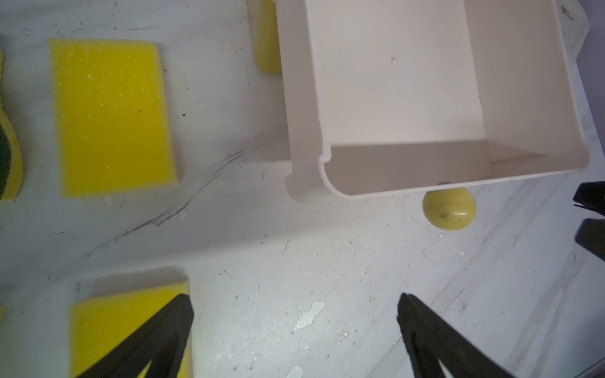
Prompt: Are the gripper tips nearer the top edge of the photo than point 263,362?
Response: Yes.

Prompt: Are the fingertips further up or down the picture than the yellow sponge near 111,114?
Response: The fingertips are further down in the picture.

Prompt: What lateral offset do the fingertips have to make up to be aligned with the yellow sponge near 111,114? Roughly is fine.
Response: Laterally, the yellow sponge near 111,114 lies away from the gripper tips by 14 centimetres left.

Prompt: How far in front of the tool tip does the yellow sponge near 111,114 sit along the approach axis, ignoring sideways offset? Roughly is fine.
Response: Projected onto the approach axis, the distance from the fingertips to the yellow sponge near 111,114 comes to 11 centimetres.

